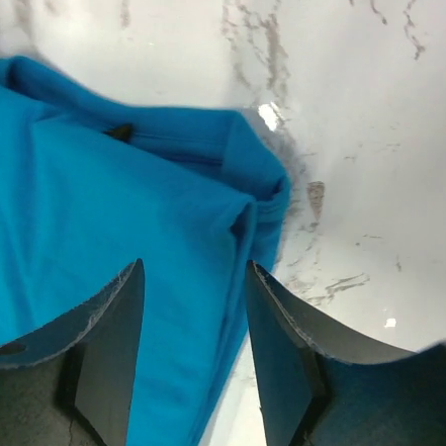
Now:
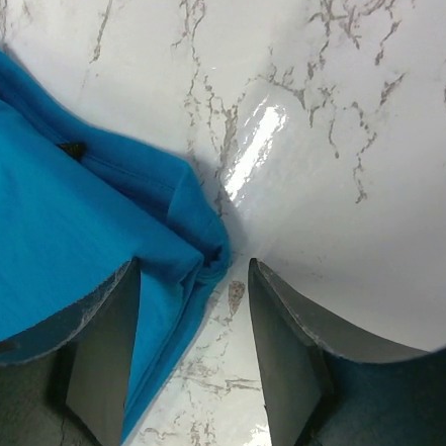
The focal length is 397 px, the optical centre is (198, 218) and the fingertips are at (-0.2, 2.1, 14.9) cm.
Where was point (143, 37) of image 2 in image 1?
out of view
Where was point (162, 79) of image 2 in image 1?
[194, 17]
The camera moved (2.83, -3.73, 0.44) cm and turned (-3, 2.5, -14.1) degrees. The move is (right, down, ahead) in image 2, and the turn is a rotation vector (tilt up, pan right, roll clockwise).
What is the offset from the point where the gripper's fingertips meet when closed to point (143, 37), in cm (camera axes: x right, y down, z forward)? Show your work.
Match in image 1: out of view, so can't triangulate
Depth ≈ 16.2 cm
Right of the camera = (x − centre x) × depth ÷ focal length = (143 − 198) × 16.2 ÷ 397 = -2.2 cm
Down from the camera = (y − centre y) × depth ÷ focal length = (37 − 218) × 16.2 ÷ 397 = -7.4 cm
Offset = (right, down, depth) − fingertips = (-2.2, -7.4, 16.2) − (-0.2, 2.1, 14.9) = (-2.0, -9.5, 1.3) cm
If I closed now, would that point be between the fingertips? no
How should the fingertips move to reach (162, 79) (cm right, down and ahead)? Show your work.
Match in image 1: (194, 17)
Lens distortion: small
Corrected for the turn = (194, 17) rotated by (3, -2.5, 14.1) degrees = (230, -6)
Parallax in y = -6 − 79 = -85 px
Pixels from centre = -6 − 218 = -224 px
Depth = (focal length × move down − pixels from centre × move ahead) ÷ parallax = (397 × (-3.73) − (-224) × 0.44) ÷ (-85) = (-1480.81 − (-98.56)) ÷ (-85) = -1382.25 ÷ (-85) = 16.3 cm
Right of the camera = (x − centre x) × depth ÷ focal length = (162 − 198) × 16.3 ÷ 397 = -1.5 cm
Down from the camera = (y − centre y) × depth ÷ focal length = (79 − 218) × 16.3 ÷ 397 = -5.7 cm
Offset = (right, down, depth) − fingertips = (-1.5, -5.7, 16.3) − (-0.2, 2.1, 14.9) = (-1.3, -7.8, 1.4) cm
If I closed now, would that point be between the fingertips? no
